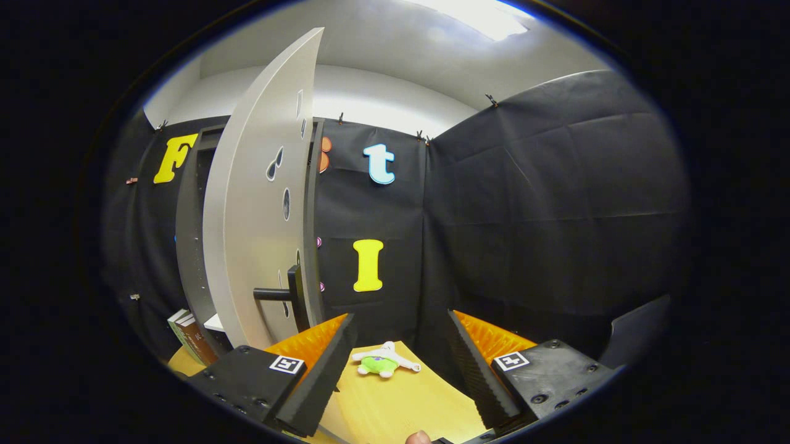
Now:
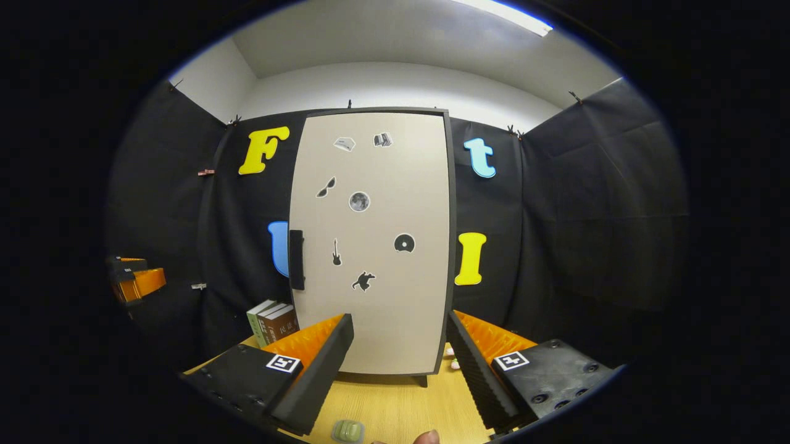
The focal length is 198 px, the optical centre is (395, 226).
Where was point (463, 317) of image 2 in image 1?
on the gripper
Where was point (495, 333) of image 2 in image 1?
on the gripper
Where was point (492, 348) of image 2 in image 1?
on the gripper
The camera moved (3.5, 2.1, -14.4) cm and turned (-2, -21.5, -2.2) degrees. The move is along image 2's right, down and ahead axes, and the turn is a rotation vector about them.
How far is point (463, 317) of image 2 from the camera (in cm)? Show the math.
In image 1: it moves with the camera, so can't triangulate
Depth by eye ≈ 12.6 cm
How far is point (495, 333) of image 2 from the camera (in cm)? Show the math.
In image 1: it moves with the camera, so can't triangulate
Depth by eye ≈ 9.3 cm
